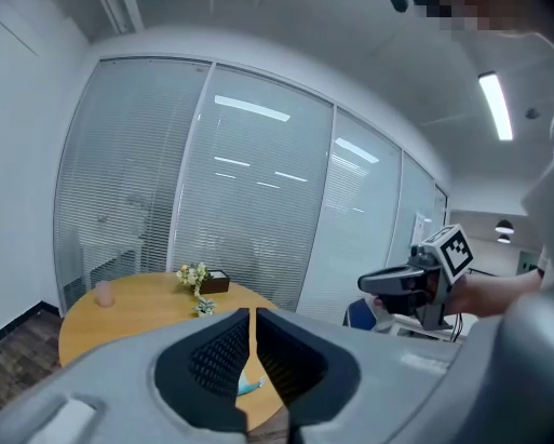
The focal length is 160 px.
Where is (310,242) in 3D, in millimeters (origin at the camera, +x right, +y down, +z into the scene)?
(298, 180, 1434)

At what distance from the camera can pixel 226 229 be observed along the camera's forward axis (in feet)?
3.823

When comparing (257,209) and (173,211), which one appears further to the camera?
(257,209)

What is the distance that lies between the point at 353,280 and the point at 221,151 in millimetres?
1806

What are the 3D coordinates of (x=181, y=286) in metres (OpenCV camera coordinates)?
(-0.567, 0.392, 0.837)

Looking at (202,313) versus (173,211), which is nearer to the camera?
(202,313)

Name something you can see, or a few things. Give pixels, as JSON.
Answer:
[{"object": "pouch", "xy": [246, 387]}]

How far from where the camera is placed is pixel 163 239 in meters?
1.000

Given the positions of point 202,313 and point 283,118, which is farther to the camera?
point 283,118

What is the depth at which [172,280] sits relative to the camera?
34.31 inches

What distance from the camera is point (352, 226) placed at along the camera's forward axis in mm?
1604

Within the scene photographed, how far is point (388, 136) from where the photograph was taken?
69.75 inches

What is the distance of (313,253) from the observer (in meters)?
1.452

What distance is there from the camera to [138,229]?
3.044 feet

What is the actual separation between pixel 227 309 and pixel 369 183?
1792 mm

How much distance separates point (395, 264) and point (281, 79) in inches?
99.37

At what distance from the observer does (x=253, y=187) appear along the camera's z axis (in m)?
1.215

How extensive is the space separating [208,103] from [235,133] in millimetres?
331
